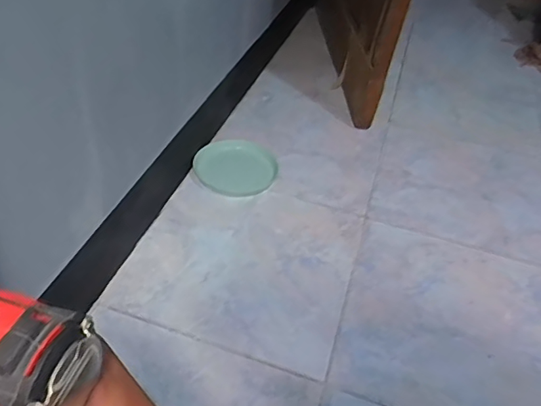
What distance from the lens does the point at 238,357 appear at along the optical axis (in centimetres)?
76.2

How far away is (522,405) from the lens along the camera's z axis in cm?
74.2

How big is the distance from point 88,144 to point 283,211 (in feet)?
1.55

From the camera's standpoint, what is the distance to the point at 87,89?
0.60 m

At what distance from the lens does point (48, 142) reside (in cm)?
55.9

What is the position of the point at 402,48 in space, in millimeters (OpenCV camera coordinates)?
(436, -511, 1683)

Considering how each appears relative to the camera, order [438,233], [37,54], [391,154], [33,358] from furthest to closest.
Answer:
[391,154]
[438,233]
[37,54]
[33,358]

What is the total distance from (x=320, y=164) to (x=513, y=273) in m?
0.44

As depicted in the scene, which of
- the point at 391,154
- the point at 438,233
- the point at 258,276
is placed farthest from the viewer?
the point at 391,154

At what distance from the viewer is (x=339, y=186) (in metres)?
1.09

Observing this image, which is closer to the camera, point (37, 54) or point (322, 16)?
point (37, 54)

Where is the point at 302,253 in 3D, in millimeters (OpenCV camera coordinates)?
(61, 95, 949)

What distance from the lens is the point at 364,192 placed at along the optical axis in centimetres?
107.9

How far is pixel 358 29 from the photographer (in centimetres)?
125.5

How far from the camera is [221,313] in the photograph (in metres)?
0.81

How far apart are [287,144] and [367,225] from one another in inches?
12.34

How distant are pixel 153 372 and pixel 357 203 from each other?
0.52 metres

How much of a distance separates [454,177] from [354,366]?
589 mm

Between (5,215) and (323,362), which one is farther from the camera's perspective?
(323,362)

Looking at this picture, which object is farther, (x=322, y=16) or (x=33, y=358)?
(x=322, y=16)

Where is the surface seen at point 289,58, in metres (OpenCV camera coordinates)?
(0.057, -0.442, 1.534)

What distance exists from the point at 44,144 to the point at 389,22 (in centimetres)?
87.5

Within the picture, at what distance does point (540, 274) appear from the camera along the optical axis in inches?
37.14
